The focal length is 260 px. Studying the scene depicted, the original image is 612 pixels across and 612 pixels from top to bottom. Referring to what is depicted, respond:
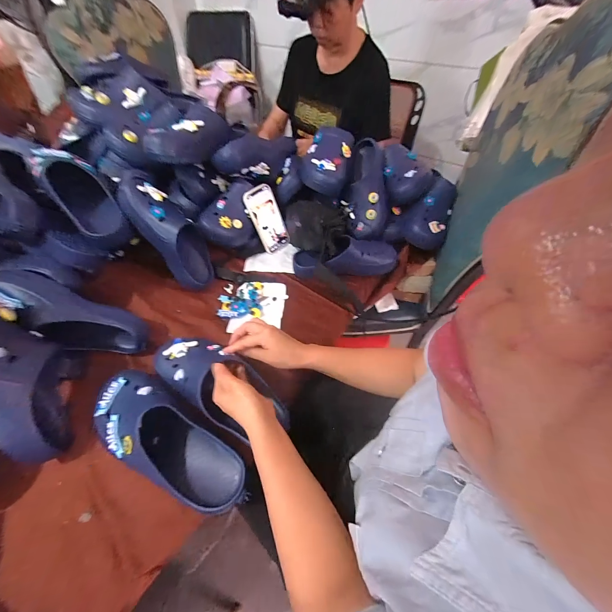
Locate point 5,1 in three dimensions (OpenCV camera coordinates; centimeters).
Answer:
(-159.5, -161.8, 140.1)

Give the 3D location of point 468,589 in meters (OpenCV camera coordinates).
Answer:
(0.089, 0.156, 0.144)

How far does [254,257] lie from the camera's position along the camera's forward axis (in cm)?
71.9

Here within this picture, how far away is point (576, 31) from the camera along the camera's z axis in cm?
39.4

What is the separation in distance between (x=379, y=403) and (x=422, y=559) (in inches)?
15.77

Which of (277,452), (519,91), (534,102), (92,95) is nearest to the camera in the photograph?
(277,452)

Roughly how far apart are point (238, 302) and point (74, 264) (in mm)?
324

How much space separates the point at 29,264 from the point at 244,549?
1032 mm

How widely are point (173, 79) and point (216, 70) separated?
31.09 inches

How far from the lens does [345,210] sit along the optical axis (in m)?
0.695

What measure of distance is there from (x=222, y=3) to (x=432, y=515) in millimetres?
2634

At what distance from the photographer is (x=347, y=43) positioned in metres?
0.861

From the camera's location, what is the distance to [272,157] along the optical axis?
0.701 metres

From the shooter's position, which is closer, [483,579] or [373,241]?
[483,579]

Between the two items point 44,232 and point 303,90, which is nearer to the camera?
point 44,232

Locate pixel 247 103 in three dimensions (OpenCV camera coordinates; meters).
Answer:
(-0.381, -1.314, 1.712)

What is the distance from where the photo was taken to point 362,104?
1.206m

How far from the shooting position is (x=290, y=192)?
0.695 meters

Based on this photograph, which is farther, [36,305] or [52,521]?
[36,305]

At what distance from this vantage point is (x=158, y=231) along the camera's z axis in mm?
563

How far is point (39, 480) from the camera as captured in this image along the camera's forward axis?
0.414 metres

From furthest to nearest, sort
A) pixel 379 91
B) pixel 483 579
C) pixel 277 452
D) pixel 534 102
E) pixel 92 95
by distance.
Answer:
1. pixel 379 91
2. pixel 92 95
3. pixel 534 102
4. pixel 277 452
5. pixel 483 579

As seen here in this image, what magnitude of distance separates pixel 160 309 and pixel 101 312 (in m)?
0.129
